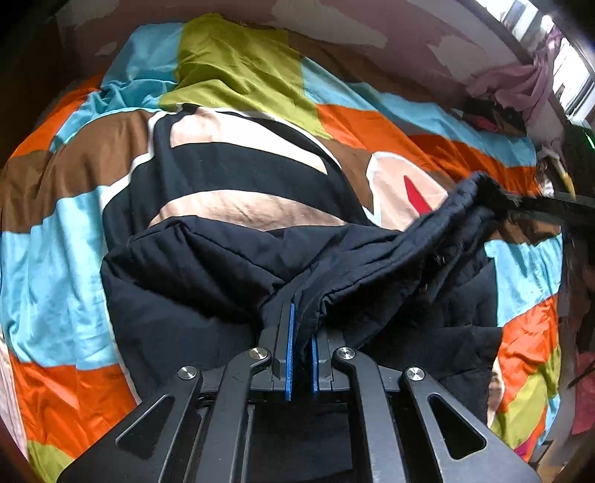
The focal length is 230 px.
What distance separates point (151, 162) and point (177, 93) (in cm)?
22.3

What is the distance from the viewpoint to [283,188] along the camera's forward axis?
0.27 m

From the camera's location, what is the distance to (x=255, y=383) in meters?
0.07

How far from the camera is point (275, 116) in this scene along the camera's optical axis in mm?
322

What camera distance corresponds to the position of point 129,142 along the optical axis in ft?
0.79

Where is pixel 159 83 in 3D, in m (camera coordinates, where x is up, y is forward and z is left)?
(0.378, 0.340, 0.315)

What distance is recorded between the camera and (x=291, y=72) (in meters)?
0.43

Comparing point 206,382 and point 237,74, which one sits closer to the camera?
point 206,382

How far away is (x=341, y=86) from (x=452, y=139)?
1.191 ft

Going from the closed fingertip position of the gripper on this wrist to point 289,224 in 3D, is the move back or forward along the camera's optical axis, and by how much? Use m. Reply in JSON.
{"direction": "forward", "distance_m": 0.138}

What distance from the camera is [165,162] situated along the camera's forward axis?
23.4cm

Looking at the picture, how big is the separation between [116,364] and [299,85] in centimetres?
62.6

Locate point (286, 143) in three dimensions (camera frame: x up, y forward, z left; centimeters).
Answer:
(14.5, 28.7, 1.7)

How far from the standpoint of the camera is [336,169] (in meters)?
0.29

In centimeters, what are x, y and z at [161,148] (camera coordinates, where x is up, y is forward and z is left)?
(13.3, 23.8, 17.9)

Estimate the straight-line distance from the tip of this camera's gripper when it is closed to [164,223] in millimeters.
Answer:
178

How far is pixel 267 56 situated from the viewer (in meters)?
0.41

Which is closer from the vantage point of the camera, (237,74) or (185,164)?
(185,164)

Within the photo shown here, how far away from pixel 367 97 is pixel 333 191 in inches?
16.23

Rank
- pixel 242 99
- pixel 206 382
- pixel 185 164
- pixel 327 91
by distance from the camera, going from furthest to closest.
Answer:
pixel 327 91
pixel 242 99
pixel 185 164
pixel 206 382

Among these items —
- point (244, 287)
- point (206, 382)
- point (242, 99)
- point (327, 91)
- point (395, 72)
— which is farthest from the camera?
point (395, 72)

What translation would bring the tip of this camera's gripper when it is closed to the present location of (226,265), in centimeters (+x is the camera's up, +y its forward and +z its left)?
(2.3, 5.6, 6.1)

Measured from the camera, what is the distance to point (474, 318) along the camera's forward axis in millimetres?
264

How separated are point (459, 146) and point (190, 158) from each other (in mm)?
697

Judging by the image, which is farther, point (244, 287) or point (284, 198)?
point (284, 198)

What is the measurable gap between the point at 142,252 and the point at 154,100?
34.6cm

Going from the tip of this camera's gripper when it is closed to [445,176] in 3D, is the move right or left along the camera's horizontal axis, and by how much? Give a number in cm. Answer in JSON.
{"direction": "right", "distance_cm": 35.6}
